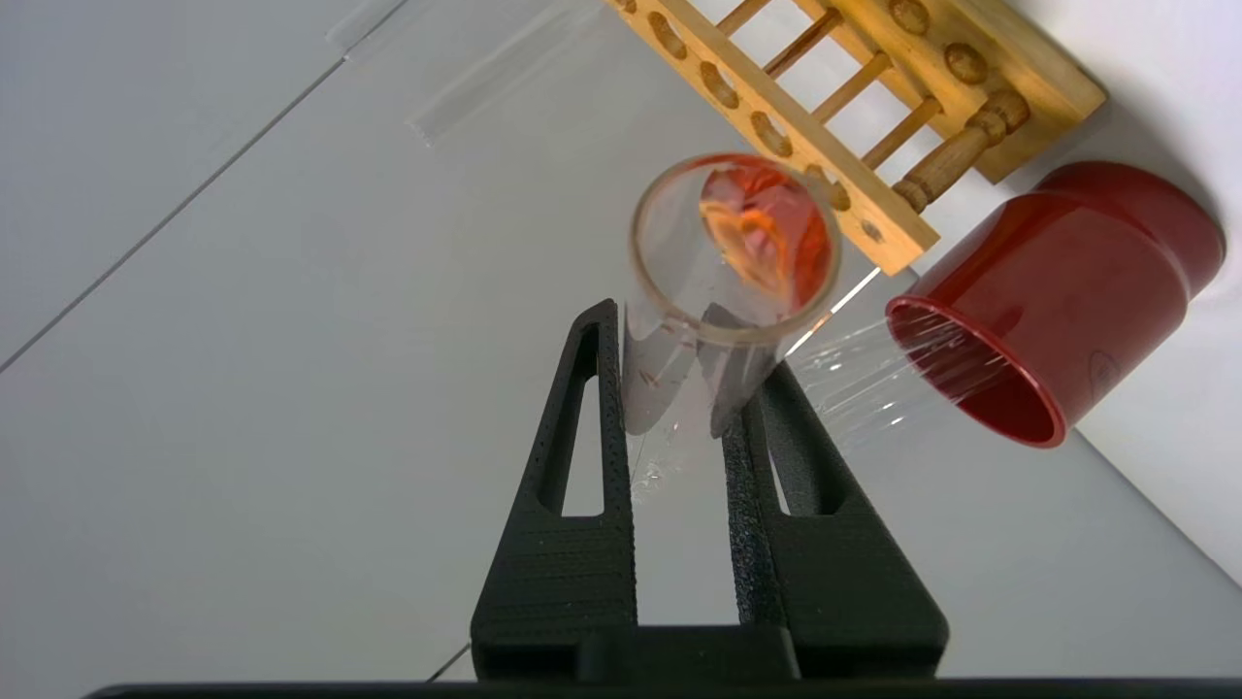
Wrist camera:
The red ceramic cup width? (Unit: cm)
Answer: 8 cm
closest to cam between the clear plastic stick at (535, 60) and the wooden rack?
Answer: the wooden rack
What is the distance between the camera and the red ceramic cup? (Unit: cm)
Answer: 22 cm
